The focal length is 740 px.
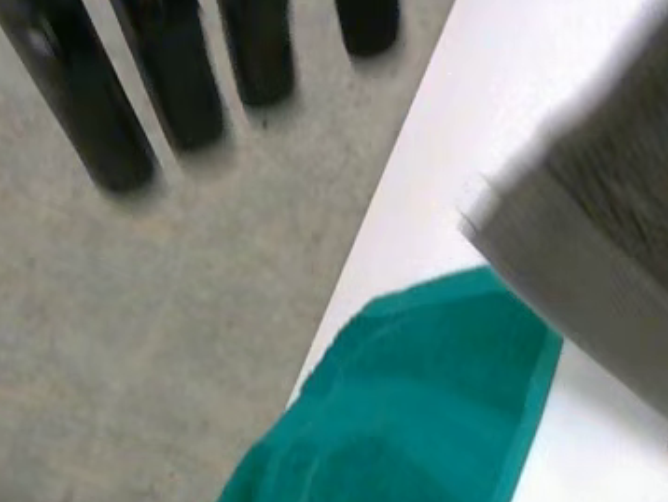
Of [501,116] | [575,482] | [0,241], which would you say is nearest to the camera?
[575,482]

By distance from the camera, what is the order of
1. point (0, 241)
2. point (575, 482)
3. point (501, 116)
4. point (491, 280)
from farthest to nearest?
point (0, 241)
point (501, 116)
point (491, 280)
point (575, 482)

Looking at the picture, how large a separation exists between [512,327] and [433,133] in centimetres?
23.9

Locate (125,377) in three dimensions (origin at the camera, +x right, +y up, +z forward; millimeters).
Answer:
(-161, -99, 573)

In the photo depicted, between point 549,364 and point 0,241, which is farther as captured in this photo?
point 0,241

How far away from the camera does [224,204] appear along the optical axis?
0.567 m

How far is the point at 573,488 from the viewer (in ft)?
0.732

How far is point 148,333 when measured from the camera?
57.1cm

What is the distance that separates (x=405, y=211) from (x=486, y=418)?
231 millimetres

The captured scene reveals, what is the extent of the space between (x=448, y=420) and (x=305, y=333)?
0.308m

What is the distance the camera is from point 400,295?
40.8cm

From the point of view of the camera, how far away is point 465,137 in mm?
435

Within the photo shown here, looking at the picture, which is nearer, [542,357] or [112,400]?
[542,357]

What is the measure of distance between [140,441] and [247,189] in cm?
21.7

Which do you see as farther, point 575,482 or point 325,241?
point 325,241

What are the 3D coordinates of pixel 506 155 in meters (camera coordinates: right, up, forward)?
(0.087, 0.048, 0.367)

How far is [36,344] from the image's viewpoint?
555mm

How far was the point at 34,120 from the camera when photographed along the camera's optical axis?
533 mm

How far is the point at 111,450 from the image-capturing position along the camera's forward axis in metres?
0.579

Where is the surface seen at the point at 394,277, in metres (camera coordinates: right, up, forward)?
(0.039, -0.017, 0.463)

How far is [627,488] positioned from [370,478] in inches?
4.92

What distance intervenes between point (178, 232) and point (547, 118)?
0.315 metres

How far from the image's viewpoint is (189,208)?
1.845 ft
